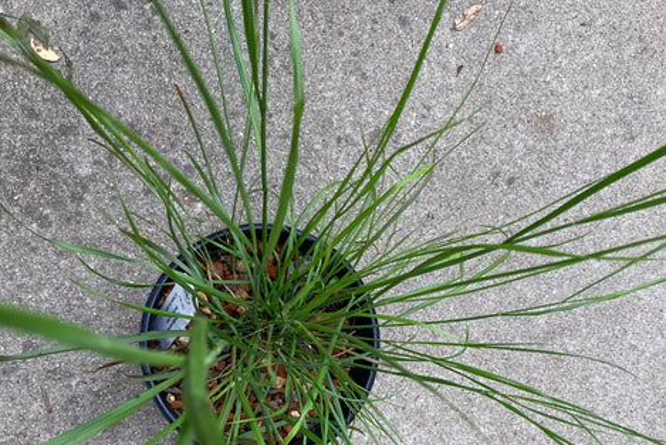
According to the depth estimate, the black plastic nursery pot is 31.3 inches from the camera.
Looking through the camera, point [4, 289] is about 33.6 inches away.
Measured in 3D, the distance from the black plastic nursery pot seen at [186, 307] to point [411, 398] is 8.5 inches.
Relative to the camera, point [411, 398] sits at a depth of 35.1 inches.
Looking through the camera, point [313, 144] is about 34.7 inches away.
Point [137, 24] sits 33.8 inches from the camera.
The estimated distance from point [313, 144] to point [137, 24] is 6.7 inches.
